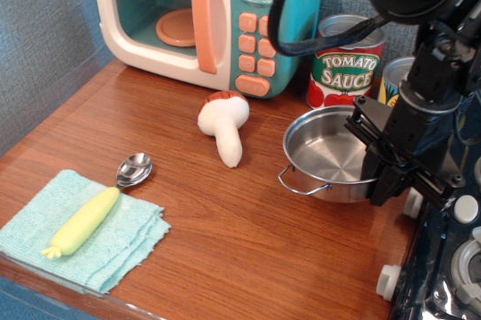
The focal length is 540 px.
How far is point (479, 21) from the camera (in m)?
0.288
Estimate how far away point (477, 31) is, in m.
0.297
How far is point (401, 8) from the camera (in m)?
0.245
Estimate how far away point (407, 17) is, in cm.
25.0
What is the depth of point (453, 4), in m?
0.277
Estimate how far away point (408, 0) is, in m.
0.242
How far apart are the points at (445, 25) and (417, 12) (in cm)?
3.4
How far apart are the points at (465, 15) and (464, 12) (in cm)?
0.3
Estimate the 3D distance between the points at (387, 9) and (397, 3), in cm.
0.5
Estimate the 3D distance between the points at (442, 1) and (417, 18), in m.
0.012
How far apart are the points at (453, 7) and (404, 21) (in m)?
0.046
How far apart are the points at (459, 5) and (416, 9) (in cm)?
4.8
